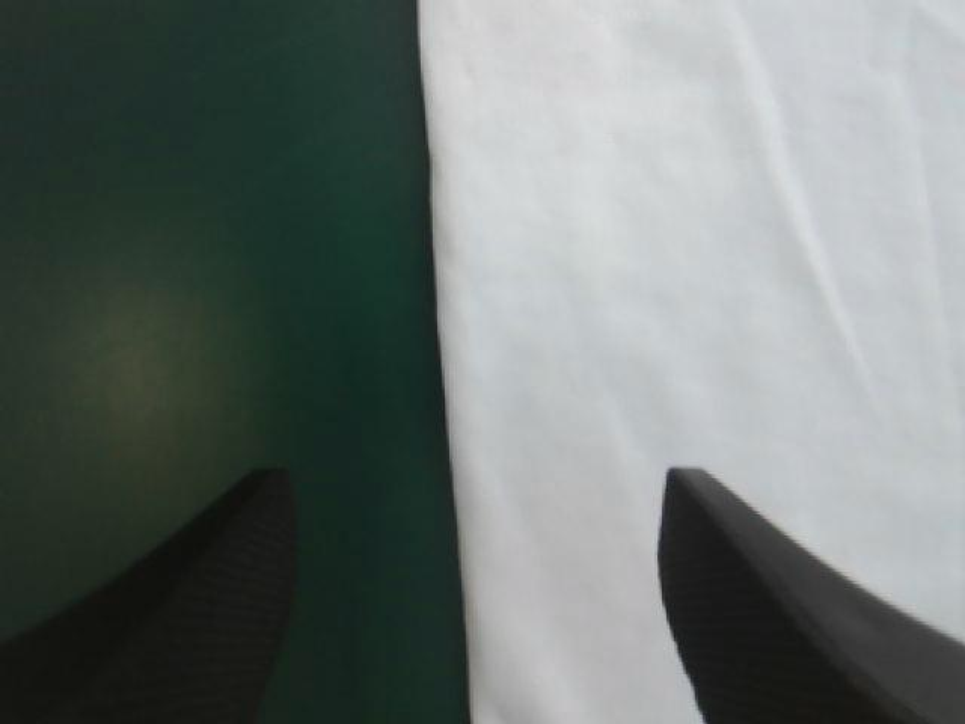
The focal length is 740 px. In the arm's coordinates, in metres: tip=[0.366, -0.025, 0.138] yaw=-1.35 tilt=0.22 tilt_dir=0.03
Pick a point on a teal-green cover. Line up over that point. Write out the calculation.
Teal-green cover: at (183, 227)
Where the gripper would land: (472, 427)
Offset right in the picture ≈ -0.064 m
Offset up in the picture ≈ 0.048 m
Picture right, in the arm's axes = (cos(yaw), sin(yaw)) = (cos(-1.35), sin(-1.35)) = (0.219, -0.976)
Picture up, in the arm's axes = (-sin(yaw), cos(yaw)) = (0.976, 0.219)
Move = offset right · picture right + offset up · picture up = -0.064 · (0.219, -0.976) + 0.048 · (0.976, 0.219) = (0.033, 0.073) m
Goal = tip + move = (0.366, -0.025) + (0.033, 0.073) = (0.399, 0.048) m
Length of the move = √(0.033² + 0.073²) = 0.080 m
Lined up to begin with (within 0.02 m)? 0.080 ≥ 0.02, so no
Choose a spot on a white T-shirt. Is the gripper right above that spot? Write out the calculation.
White T-shirt: at (694, 272)
Where the gripper would land: (472, 427)
Offset right in the picture ≈ 0.053 m
Offset up in the picture ≈ 0.034 m
Picture right, in the arm's axes = (cos(yaw), sin(yaw)) = (cos(-1.35), sin(-1.35)) = (0.219, -0.976)
Picture up, in the arm's axes = (-sin(yaw), cos(yaw)) = (0.976, 0.219)
Move = offset right · picture right + offset up · picture up = 0.053 · (0.219, -0.976) + 0.034 · (0.976, 0.219) = (0.045, -0.044) m
Goal = tip + move = (0.366, -0.025) + (0.045, -0.044) = (0.411, -0.069) m
Length of the move = √(0.045² + (-0.044)²) = 0.063 m
Lined up (within 0.02 m)? 0.063 ≥ 0.02, so no
